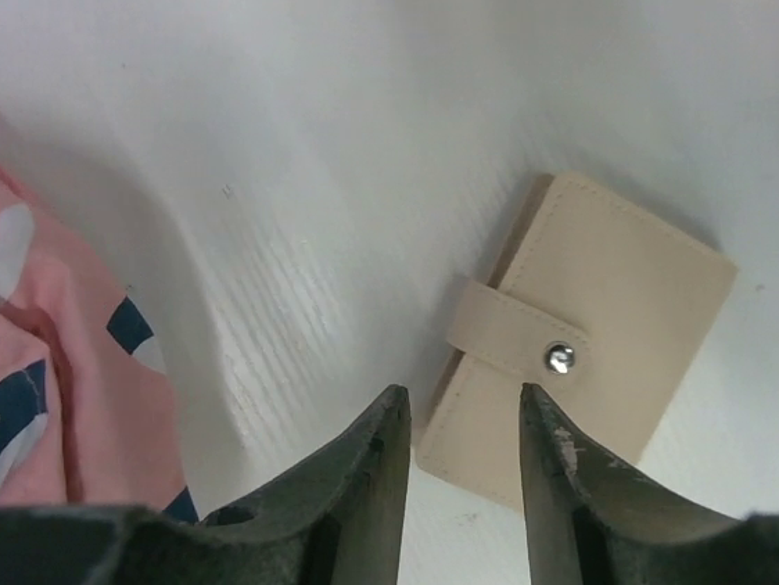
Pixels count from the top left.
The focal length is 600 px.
The forward offset of the small metal stud from the gripper's fingertips along the approach axis is 3.0 cm.
The arm's lateral step to align the jaws with the small metal stud is 3.0 cm right.
